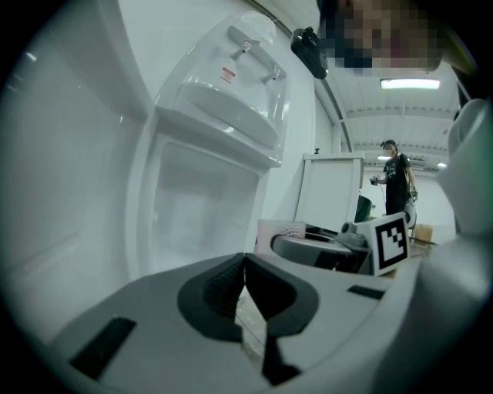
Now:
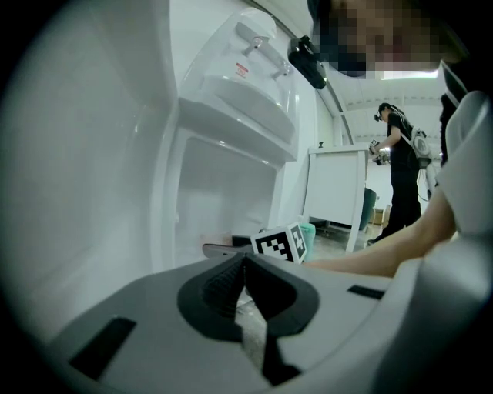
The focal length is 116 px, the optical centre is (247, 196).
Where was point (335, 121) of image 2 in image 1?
[334, 128]
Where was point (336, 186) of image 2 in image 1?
[329, 193]
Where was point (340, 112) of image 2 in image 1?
[340, 119]
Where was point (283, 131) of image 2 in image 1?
[266, 138]
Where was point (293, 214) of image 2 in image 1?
[284, 219]
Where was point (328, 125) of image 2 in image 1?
[327, 131]
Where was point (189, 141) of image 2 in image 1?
[167, 146]
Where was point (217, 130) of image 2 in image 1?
[196, 135]
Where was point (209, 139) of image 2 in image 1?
[188, 144]
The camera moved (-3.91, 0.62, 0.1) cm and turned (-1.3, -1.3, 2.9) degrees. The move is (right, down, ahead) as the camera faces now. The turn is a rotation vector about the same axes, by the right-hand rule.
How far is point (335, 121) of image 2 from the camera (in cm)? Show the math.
Same point in image 1: (334, 128)
Lens distortion: too large to triangulate
Depth: about 222.7 cm
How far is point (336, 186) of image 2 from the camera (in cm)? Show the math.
Same point in image 1: (329, 193)
Lens distortion: too large to triangulate
Depth: about 77.8 cm
